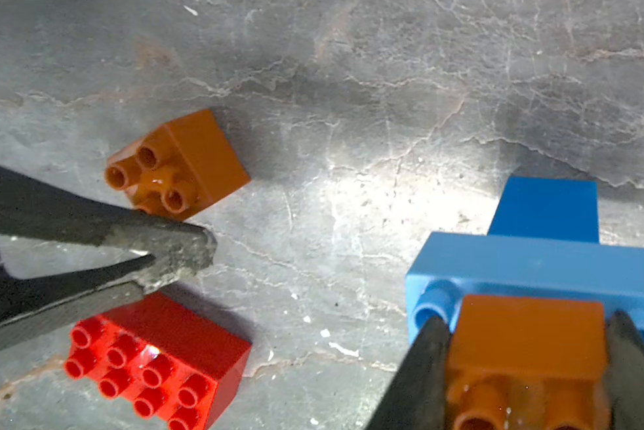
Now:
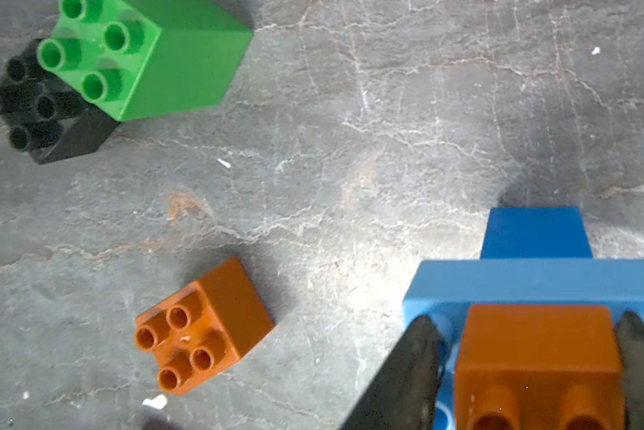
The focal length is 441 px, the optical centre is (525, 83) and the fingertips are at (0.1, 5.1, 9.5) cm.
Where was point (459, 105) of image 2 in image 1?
out of view
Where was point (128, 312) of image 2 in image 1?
[104, 161]
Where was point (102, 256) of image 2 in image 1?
[74, 104]
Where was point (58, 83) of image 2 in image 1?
out of view
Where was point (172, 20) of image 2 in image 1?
out of view
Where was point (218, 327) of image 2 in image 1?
[189, 171]
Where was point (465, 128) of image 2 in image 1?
out of view
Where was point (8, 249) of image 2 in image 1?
out of view
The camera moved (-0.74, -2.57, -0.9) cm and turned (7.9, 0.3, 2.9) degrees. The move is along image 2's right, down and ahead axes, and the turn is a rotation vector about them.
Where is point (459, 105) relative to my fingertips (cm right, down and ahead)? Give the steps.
In image 1: out of view, so can't triangulate
Depth by eye ≈ 16.1 cm
Right of the camera = (x − centre x) × depth / focal length = (459 − 525) × 16.1 / 441 = -2.4 cm
Down from the camera = (y − centre y) × depth / focal length = (105 − 83) × 16.1 / 441 = 0.8 cm
Offset = (right, down, depth) − fingertips = (-2.4, 0.8, 16.1) − (0.1, 5.1, 9.5) = (-2.5, -4.3, 6.6) cm
Between the fingers? no
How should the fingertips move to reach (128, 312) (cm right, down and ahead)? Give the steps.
In image 1: (104, 161)
Lens distortion: small, but non-square pixels can throw off triangulation
Depth by eye ≈ 18.6 cm
Right of the camera ≈ -16.8 cm
Down from the camera ≈ 9.1 cm
Offset = (right, down, depth) − fingertips = (-16.8, 9.1, 18.6) − (0.1, 5.1, 9.5) = (-16.9, 4.0, 9.1) cm
Between the fingers? no
